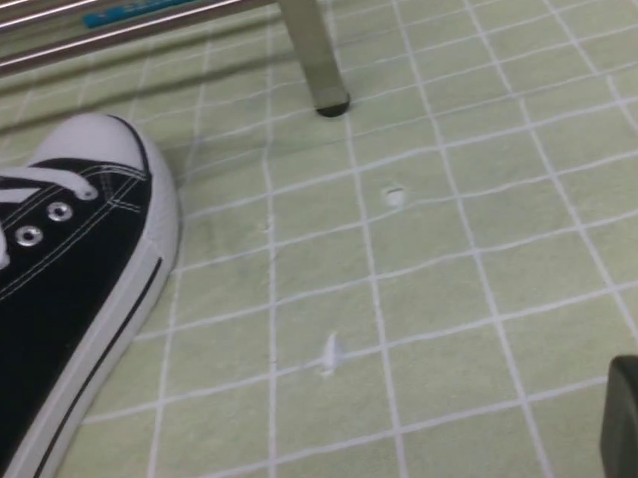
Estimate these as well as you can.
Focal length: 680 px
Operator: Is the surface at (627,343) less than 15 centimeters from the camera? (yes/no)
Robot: no
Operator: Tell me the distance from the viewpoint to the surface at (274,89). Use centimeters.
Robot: I'd say 48.0 centimeters.
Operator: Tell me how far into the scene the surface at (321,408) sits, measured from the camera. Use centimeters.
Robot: The surface at (321,408) sits about 27.7 centimeters away.
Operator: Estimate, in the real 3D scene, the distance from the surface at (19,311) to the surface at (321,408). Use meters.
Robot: I get 0.132 meters.
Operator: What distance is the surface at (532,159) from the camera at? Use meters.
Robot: It's 0.349 meters away.
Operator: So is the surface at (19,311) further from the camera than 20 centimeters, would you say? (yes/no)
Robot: yes
